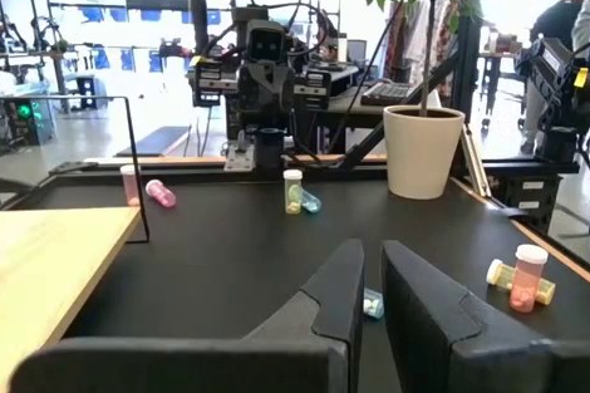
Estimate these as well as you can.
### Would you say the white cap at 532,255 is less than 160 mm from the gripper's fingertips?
no

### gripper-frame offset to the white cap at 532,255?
180 mm to the right / 131 mm down / 244 mm forward

